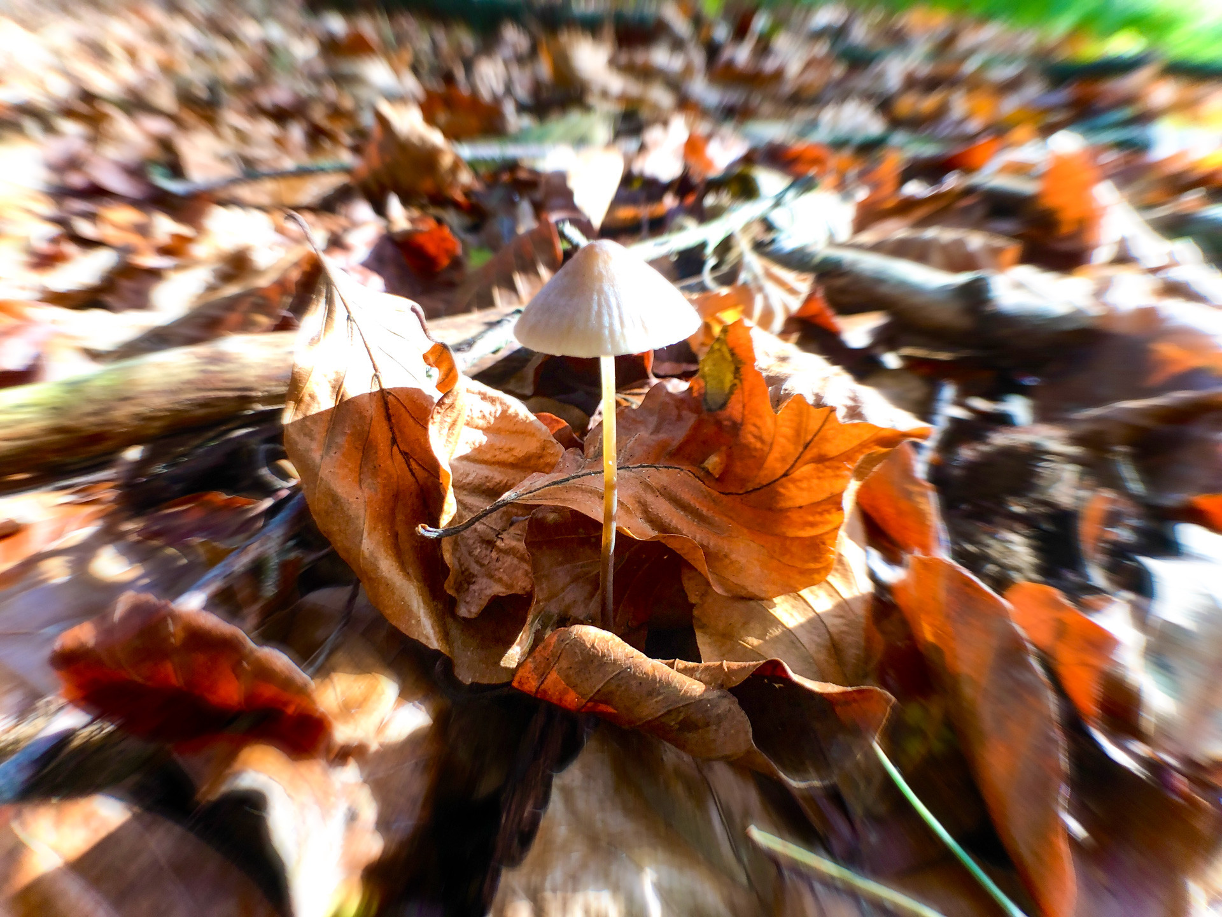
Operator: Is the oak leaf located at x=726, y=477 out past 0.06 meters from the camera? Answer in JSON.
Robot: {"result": true}
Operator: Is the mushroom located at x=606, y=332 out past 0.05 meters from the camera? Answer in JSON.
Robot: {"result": true}
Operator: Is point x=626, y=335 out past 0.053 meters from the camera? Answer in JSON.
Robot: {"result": true}
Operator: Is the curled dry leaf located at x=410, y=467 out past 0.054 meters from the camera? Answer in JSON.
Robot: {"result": true}
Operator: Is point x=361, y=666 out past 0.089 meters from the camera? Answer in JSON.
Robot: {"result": true}
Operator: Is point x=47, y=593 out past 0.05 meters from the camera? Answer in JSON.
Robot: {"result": true}
